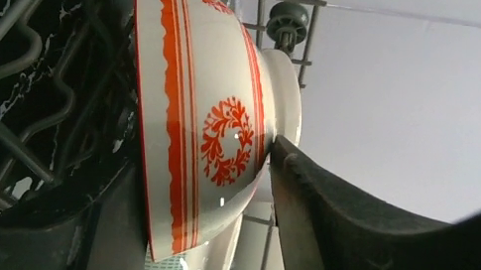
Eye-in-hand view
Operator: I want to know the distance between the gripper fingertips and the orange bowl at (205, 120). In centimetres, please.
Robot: 3.9
